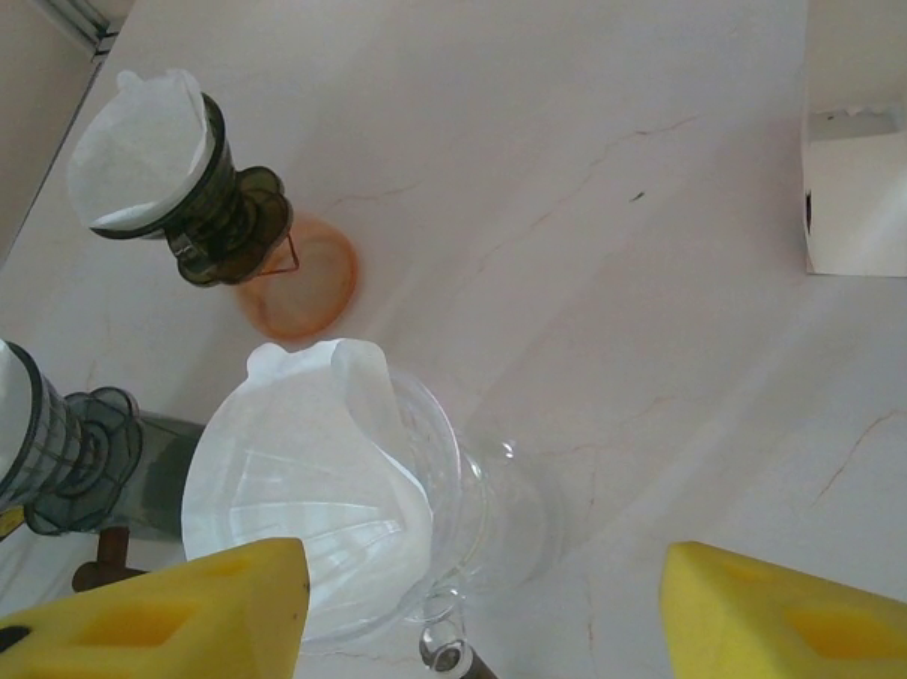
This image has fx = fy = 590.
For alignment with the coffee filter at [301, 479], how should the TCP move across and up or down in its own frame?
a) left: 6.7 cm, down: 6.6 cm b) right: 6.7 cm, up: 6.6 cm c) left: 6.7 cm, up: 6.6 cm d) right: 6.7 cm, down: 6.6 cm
a) left: 6.7 cm, down: 6.6 cm
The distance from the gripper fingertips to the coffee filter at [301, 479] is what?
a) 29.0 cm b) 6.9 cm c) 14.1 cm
c) 14.1 cm
